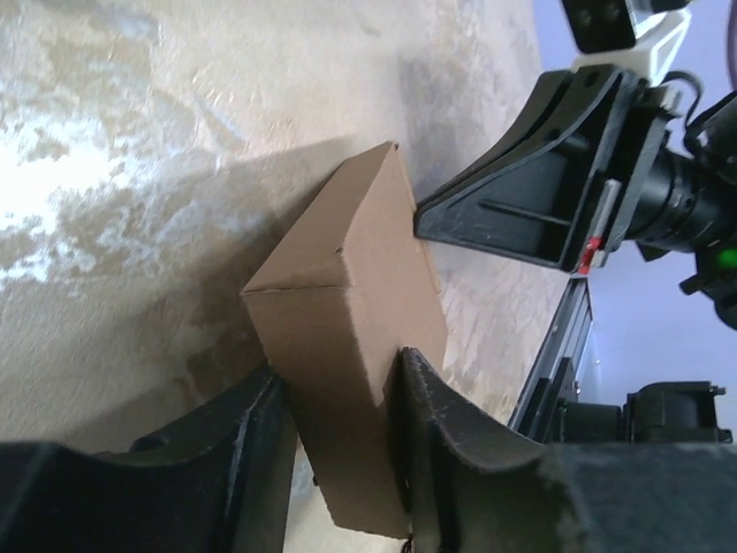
<question>Camera distance of point x=426, y=347?
A: 0.188 meters
B: 0.411 meters
C: 0.086 meters
D: 0.039 meters</question>
<answer>A</answer>
<question>How far away does point x=473, y=110 sit from the point where this was shot?
A: 0.358 meters
B: 0.076 meters
C: 0.165 meters</question>
<answer>A</answer>
<question>Please estimate how far point x=473, y=110 lies from point x=495, y=76.
A: 0.109 meters
B: 0.038 meters
C: 0.054 meters
D: 0.077 meters</question>
<answer>D</answer>
<question>Identify the one closer to the camera: point x=594, y=232 or point x=692, y=247.
A: point x=692, y=247
B: point x=594, y=232</question>
<answer>B</answer>
<question>Tell me the distance from the camera to point x=495, y=76.
A: 0.207 meters
B: 0.407 meters</question>
<answer>B</answer>
